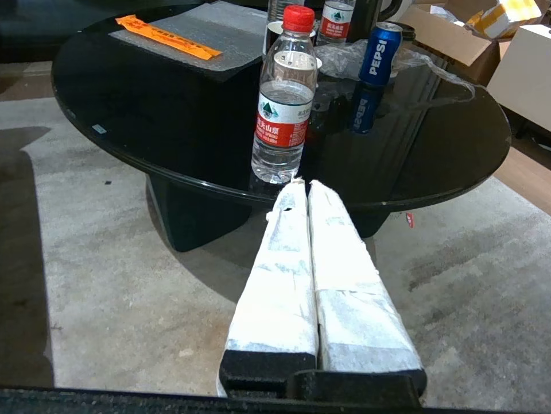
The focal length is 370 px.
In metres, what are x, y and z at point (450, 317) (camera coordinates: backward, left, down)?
(-0.911, -0.430, 0.271)

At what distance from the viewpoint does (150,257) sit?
0.91 m

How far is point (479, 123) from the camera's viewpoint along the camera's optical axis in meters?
0.73

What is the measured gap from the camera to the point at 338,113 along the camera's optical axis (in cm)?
68.0

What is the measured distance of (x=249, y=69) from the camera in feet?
2.58

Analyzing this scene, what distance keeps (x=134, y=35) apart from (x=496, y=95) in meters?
1.65

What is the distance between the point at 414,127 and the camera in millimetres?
676

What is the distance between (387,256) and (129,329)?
2.247 feet

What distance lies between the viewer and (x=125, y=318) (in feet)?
2.57

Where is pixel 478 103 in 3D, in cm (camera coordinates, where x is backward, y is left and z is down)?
(-80.7, -43.8, -22.3)

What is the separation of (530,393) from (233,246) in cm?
74.5

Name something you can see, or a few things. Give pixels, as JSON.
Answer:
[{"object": "water bottle", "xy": [284, 98]}]

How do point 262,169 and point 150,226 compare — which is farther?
point 150,226

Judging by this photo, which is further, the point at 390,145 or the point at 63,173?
the point at 63,173

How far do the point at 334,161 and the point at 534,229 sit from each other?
1033 millimetres

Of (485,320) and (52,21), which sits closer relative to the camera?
(485,320)

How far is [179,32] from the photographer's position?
0.88m

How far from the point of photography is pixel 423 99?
2.561ft
